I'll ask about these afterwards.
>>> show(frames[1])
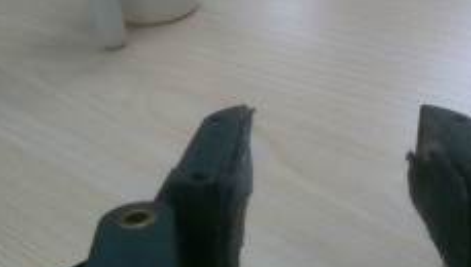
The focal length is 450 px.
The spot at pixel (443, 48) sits 27.9 centimeters from the camera.
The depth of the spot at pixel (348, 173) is 19.8 centimeters.
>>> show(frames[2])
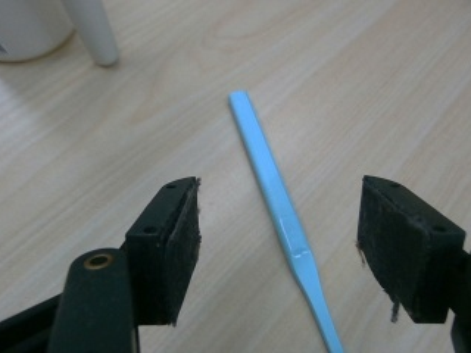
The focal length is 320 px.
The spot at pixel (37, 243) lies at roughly 15.9 centimeters from the camera.
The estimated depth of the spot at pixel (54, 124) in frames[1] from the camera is 25.6 centimeters.
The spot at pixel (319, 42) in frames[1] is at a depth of 30.1 centimeters.
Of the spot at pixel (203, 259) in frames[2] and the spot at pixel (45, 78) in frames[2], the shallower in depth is the spot at pixel (203, 259) in frames[2].
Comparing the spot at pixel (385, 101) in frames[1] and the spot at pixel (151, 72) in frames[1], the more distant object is the spot at pixel (151, 72) in frames[1].
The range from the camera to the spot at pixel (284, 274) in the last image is 15.4 centimeters.
